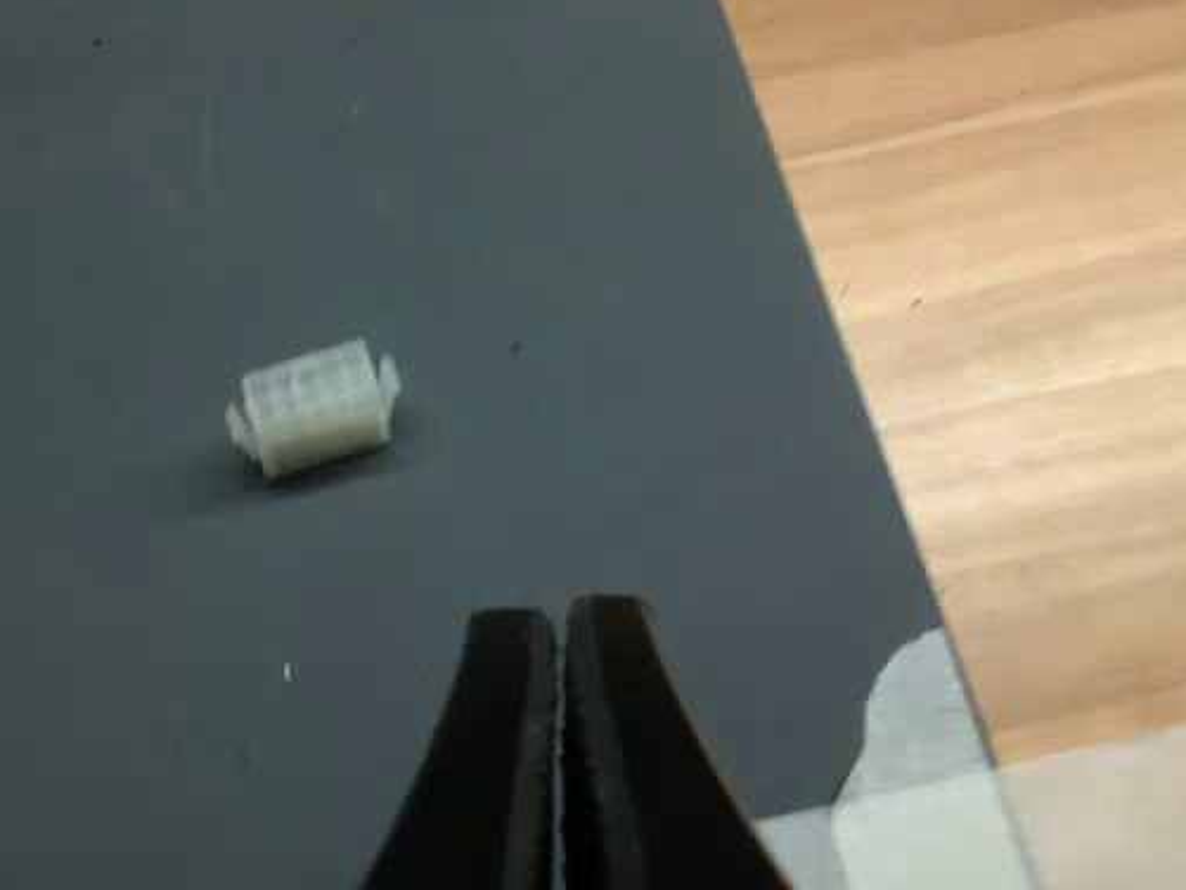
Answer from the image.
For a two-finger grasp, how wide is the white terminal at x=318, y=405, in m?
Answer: I'd say 0.019 meters.
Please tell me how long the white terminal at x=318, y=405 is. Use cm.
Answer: I'd guess 3.2 centimeters.
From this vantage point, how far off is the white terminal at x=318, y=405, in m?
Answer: Approximately 0.249 meters.
